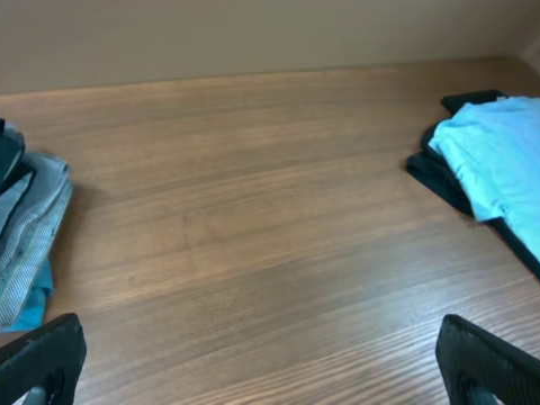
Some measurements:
<question>How far into the scene is the spot at pixel (189, 90), counting from the camera?
(A) 636 millimetres
(B) 367 millimetres</question>
<answer>(A)</answer>
<question>How far into the scene is the spot at pixel (82, 375), counting from the camera?
(A) 369 millimetres
(B) 49 millimetres
(C) 188 millimetres
(D) 96 millimetres</question>
<answer>(A)</answer>
<question>How far into the scene is the spot at pixel (246, 56), counting from the camera?
(A) 660 millimetres
(B) 329 millimetres</question>
<answer>(A)</answer>
<question>How far into the scene is the spot at pixel (35, 245), counting from the camera?
(A) 382 millimetres
(B) 234 millimetres</question>
<answer>(A)</answer>
<question>How far into the scene is the spot at pixel (277, 323), counting from the camera?
(A) 1706 millimetres
(B) 691 millimetres
(C) 1085 millimetres
(D) 439 millimetres</question>
<answer>(D)</answer>
<question>How far into the scene is the spot at pixel (234, 354), counting from the camera?
(A) 861 millimetres
(B) 195 millimetres
(C) 409 millimetres</question>
<answer>(C)</answer>
